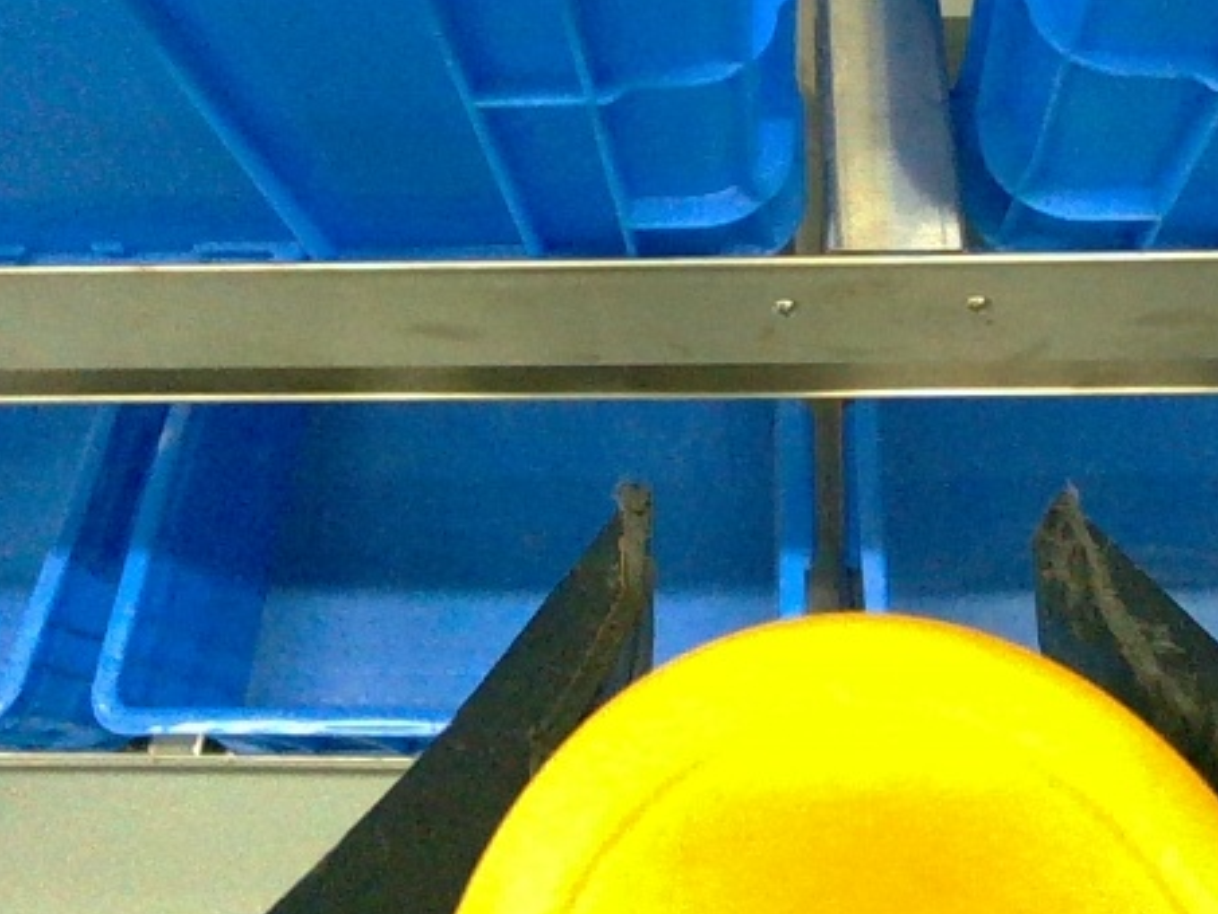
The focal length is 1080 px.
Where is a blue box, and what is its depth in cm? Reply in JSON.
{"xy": [340, 560], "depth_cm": 81.2}
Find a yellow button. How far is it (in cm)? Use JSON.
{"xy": [853, 767], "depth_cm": 6.4}
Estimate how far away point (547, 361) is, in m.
0.34
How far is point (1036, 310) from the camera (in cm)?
31.5
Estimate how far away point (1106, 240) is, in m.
0.29
